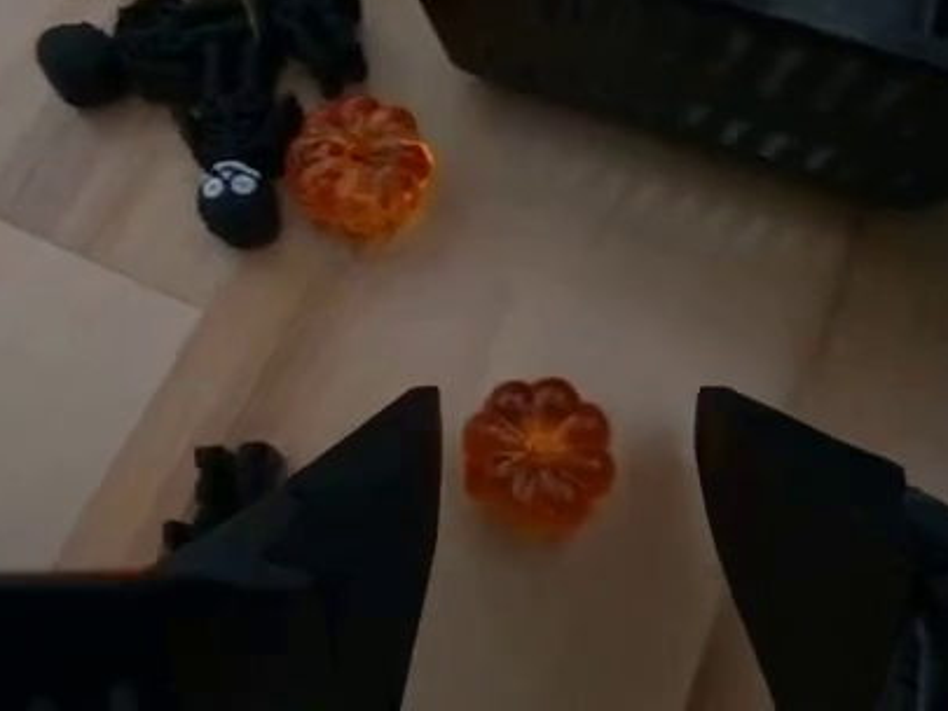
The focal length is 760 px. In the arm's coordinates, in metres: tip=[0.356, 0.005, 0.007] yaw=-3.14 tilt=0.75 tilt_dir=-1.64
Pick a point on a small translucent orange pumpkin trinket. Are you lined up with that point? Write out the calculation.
Small translucent orange pumpkin trinket: pixel (537, 438)
Going straight down, the gripper lands at: (584, 435)
Gap right in the image ≈ -0.007 m
Gap up in the image ≈ 0.000 m
Image right, in the arm's axes = (cos(yaw), sin(yaw)) = (cos(-3.14), sin(-3.14)) = (-1.000, -0.002)
Image up, in the arm's axes = (-sin(yaw), cos(yaw)) = (0.002, -1.000)
Move = gap right · image right + gap up · image up = -0.007 · (-1.000, -0.002) + 0.000 · (0.002, -1.000) = (0.007, 0.000) m
Goal = tip + move = (0.356, 0.005) + (0.007, 0.000) = (0.363, 0.005) m
Distance to move = √(0.007² + 0.000²) = 0.007 m
Lined up (within 0.02 m)? 0.007 < 0.02, so yes
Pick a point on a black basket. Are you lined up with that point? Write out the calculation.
Black basket: pixel (883, 29)
Going straight down, the gripper lands at: (584, 435)
Gap right in the image ≈ 0.027 m
Gap up in the image ≈ 0.036 m
Image right, in the arm's axes = (cos(yaw), sin(yaw)) = (cos(-3.14), sin(-3.14)) = (-1.000, -0.002)
Image up, in the arm's axes = (-sin(yaw), cos(yaw)) = (0.002, -1.000)
Move = gap right · image right + gap up · image up = 0.027 · (-1.000, -0.002) + 0.036 · (0.002, -1.000) = (-0.027, -0.036) m
Goal = tip + move = (0.356, 0.005) + (-0.027, -0.036) = (0.329, -0.031) m
Distance to move = √((-0.027)² + (-0.036)²) = 0.045 m
Lined up (within 0.02 m)? 0.045 ≥ 0.02, so no
